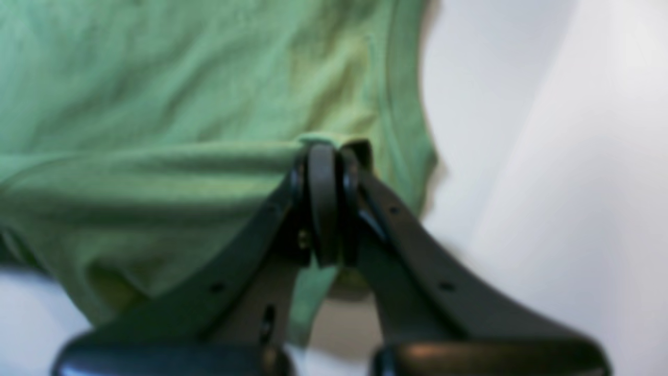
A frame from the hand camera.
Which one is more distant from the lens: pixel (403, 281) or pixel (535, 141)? pixel (535, 141)
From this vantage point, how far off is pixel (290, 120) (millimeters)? ~182 mm
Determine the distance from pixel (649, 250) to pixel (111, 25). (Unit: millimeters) ~395 mm
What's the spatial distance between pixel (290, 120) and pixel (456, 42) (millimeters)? ~135 mm
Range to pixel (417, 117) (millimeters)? ~192 mm
